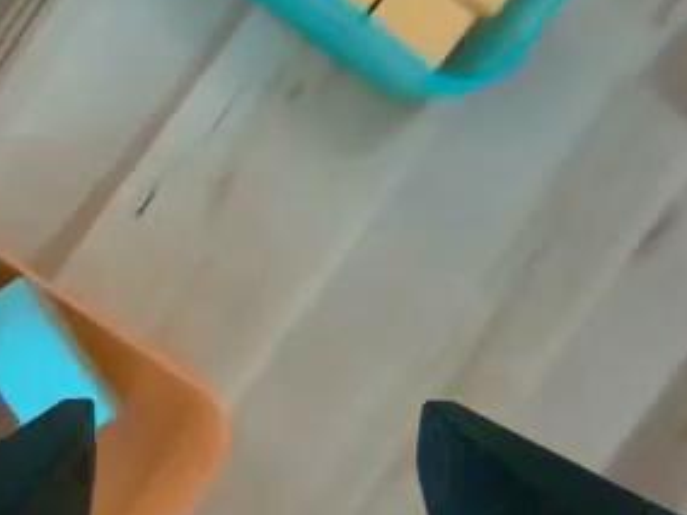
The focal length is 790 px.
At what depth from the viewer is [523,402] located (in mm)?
327

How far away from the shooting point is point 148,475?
11.77 inches

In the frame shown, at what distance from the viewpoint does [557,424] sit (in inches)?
12.98

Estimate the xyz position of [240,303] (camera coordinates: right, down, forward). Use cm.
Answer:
(-4.1, 1.8, 30.8)

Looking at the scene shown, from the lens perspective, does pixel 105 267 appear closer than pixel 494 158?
Yes

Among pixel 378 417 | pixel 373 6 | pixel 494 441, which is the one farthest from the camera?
pixel 378 417

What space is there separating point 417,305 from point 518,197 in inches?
2.32

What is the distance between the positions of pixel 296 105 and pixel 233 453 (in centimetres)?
14.0

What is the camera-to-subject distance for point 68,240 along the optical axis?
296 millimetres

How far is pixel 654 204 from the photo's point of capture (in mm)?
340

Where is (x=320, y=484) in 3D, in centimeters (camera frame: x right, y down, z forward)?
(-1.0, 9.1, 31.1)

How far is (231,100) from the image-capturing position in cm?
30.9

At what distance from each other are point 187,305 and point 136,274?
2.4cm

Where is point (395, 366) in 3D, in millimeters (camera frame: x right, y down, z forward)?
(19, 44, 318)

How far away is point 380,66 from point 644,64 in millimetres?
119

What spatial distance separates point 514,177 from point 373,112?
0.061 metres

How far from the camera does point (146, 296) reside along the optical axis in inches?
11.84

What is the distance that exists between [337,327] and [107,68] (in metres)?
0.136

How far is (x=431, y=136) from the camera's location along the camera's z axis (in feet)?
1.063

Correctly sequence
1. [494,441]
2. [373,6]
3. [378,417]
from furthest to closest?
[378,417]
[373,6]
[494,441]

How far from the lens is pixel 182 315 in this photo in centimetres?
30.3

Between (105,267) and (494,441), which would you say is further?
(105,267)
